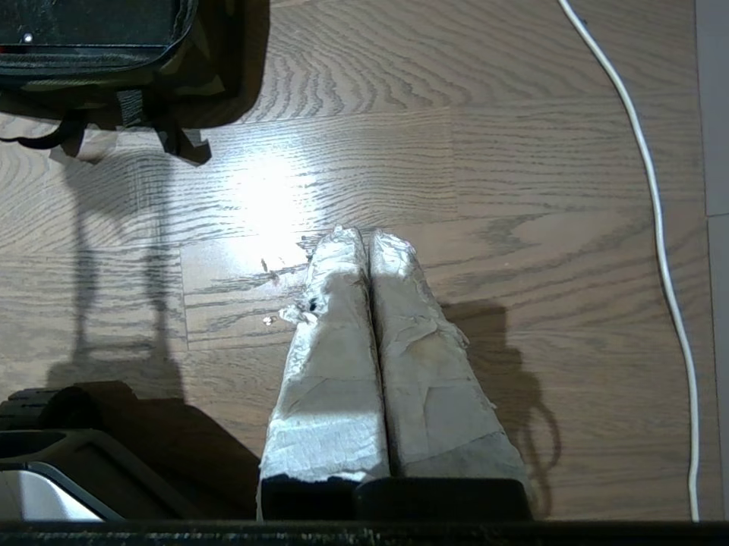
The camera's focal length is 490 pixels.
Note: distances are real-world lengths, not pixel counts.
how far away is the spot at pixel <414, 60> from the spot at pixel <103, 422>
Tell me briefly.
It comes to 0.557 meters.
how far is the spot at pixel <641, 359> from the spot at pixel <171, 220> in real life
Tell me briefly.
Close to 0.555 meters.
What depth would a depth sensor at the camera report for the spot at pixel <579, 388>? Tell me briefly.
Approximately 0.572 meters.
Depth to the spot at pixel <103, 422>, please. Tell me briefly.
I'd say 0.560 meters.
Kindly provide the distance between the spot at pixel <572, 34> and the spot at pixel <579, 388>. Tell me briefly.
My estimate is 0.395 meters.
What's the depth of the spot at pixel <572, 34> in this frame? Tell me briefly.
0.564 meters or so.
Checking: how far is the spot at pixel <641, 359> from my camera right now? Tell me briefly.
Depth: 0.572 meters.
